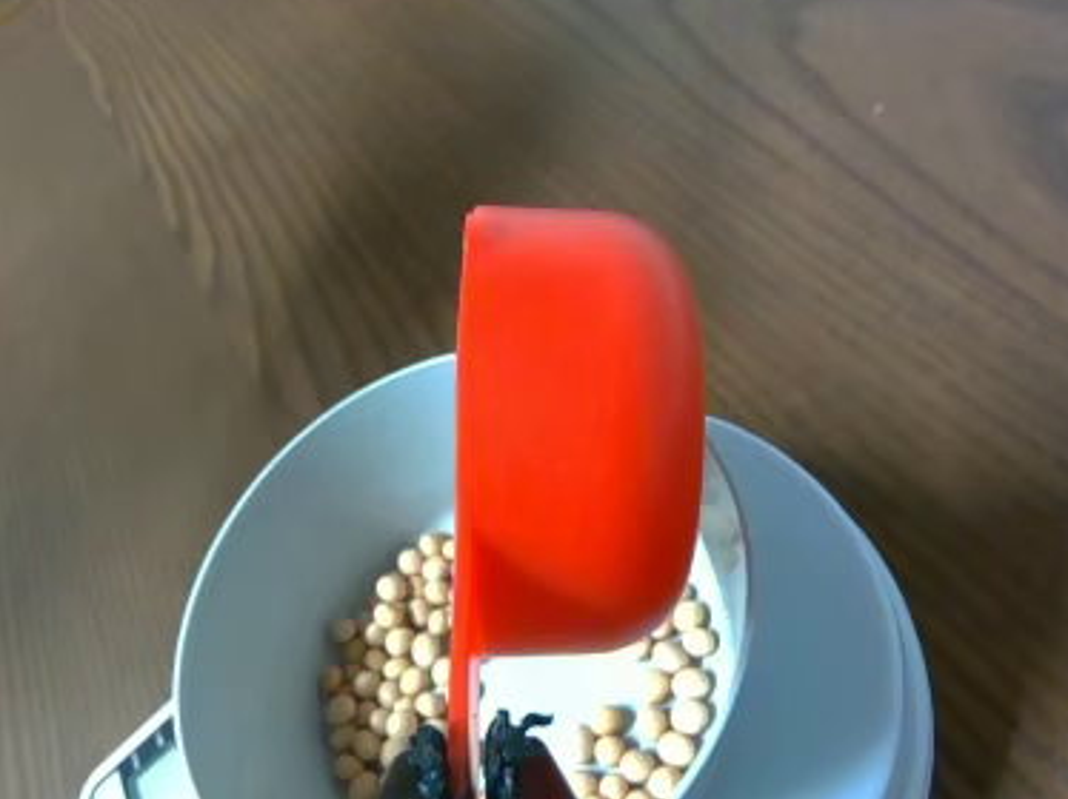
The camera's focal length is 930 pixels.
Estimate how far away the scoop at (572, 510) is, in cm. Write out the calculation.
Actual span: about 2.8 cm
Edges: (459, 508), (699, 514)
Span in the image = sqrt((699 - 459)^2 + (514 - 508)^2) = 240 px
Distance = focal length * actual span / span in the image = 930 * 2.8 / 240 = 10.8 cm
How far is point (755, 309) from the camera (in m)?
0.285
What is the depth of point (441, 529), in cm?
23.2
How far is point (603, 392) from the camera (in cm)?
10.6
